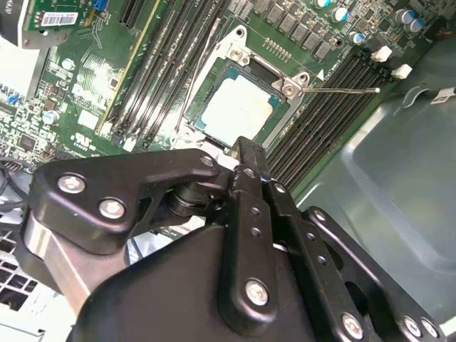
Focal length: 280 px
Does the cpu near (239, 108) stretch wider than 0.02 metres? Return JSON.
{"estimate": true}

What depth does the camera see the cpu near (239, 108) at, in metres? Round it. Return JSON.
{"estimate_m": 0.21}

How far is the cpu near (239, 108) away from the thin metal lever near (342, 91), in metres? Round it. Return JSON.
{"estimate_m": 0.08}

